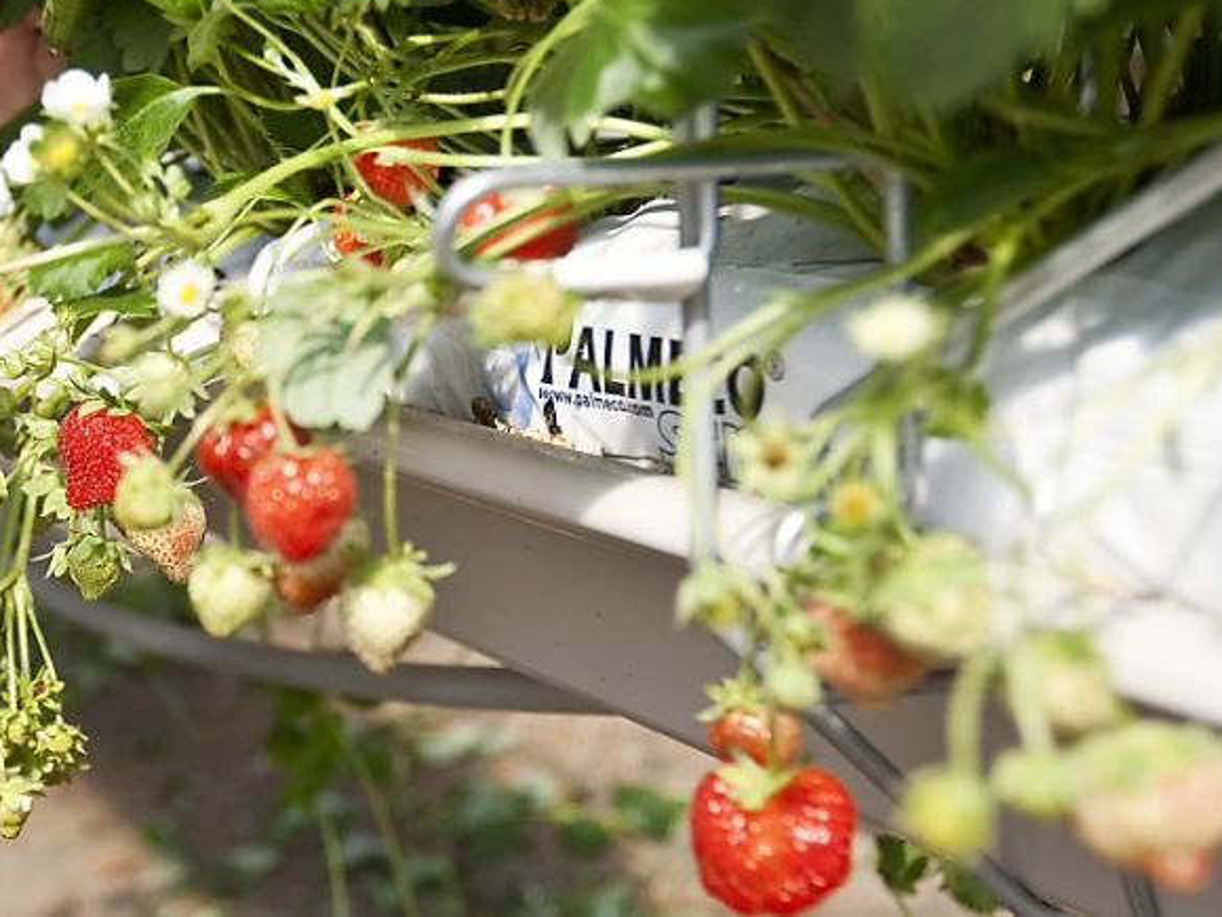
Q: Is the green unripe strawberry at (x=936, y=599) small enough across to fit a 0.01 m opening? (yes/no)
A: no
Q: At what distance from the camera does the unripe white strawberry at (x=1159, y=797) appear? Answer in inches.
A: 19.9
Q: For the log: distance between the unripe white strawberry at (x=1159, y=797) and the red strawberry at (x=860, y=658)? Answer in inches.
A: 3.1
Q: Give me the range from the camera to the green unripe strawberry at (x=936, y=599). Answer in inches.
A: 20.9
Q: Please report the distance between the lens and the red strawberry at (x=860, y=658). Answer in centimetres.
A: 56.6
